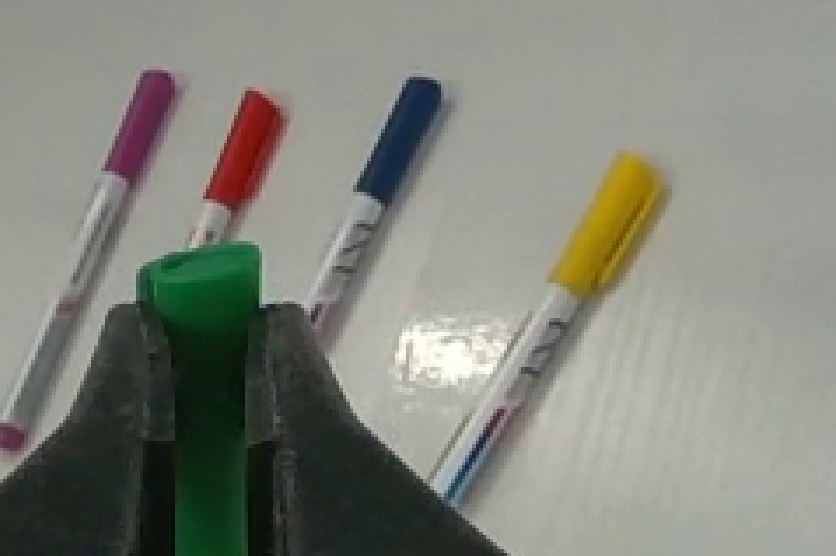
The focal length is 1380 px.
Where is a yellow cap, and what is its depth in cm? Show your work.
Position in the image: (627, 197)
Edge pixels: (573, 293), (646, 162)
Size in pixels = sqrt((646 - 573)^2 + (293 - 162)^2) = 150 px
Actual size: about 4.1 cm
Distance = focal length * actual size / size in pixels = 1380 * 4.1 / 150 = 37.7 cm
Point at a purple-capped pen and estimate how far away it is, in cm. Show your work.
Position in the image: (152, 99)
Edge pixels: (5, 449), (164, 72)
Size in pixels = sqrt((164 - 5)^2 + (449 - 72)^2) = 409 px
Actual size: about 14.1 cm
Distance = focal length * actual size / size in pixels = 1380 * 14.1 / 409 = 47.6 cm
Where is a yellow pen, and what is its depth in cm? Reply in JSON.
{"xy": [596, 257], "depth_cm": 36.5}
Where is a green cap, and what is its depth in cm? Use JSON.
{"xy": [197, 291], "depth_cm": 13.5}
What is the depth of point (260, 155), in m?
0.452
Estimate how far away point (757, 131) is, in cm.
36.5
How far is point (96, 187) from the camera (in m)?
0.480
